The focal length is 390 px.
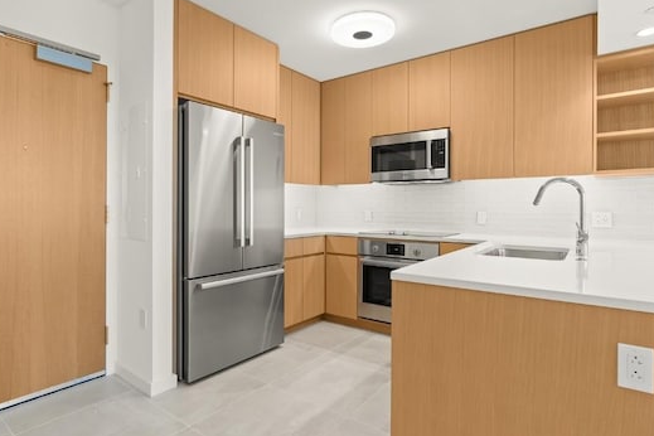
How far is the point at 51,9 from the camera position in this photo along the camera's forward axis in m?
2.30

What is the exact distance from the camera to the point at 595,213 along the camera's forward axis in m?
3.21

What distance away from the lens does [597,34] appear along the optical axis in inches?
106

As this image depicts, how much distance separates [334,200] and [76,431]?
332 centimetres

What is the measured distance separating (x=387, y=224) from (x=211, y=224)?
222 centimetres

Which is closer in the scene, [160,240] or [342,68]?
[160,240]

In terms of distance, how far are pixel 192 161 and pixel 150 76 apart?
23.3 inches

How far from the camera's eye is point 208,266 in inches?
103

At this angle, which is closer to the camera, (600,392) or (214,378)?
(600,392)

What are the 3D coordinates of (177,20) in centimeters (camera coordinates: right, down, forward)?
(-99, -130, 248)

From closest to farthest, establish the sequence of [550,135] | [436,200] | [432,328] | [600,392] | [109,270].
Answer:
[600,392] → [432,328] → [109,270] → [550,135] → [436,200]

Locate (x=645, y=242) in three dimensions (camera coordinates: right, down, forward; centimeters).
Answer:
(229, 17, 297)

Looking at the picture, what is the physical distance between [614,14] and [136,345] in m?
3.39

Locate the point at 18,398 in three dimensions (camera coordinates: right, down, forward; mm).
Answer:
(-1834, 1073, 2229)

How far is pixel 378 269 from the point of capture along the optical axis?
367 centimetres

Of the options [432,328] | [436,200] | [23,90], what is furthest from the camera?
[436,200]

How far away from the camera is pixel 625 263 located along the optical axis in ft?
5.53

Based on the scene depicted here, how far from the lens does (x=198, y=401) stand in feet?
7.65

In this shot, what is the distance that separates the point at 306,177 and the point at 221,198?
5.42ft

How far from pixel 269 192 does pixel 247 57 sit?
1.08m

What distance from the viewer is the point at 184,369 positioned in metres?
2.50

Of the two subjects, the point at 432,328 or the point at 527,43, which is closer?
the point at 432,328

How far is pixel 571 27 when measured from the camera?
3.02 m
